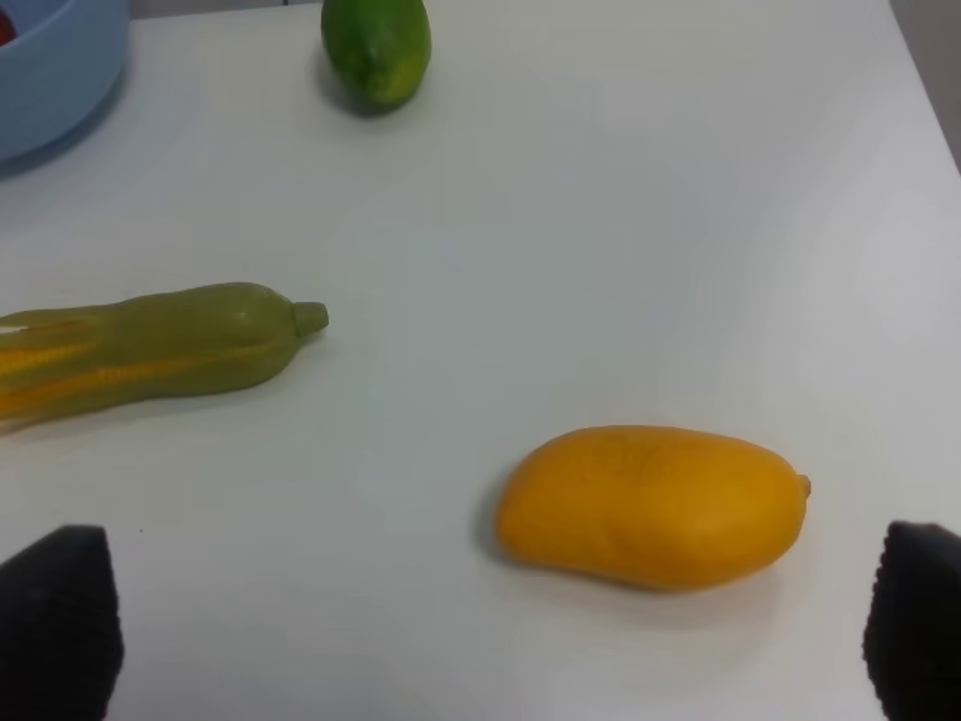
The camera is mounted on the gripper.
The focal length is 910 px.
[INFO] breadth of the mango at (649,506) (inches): 2.5
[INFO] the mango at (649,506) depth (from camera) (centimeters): 33.7
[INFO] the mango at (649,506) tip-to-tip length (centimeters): 11.4
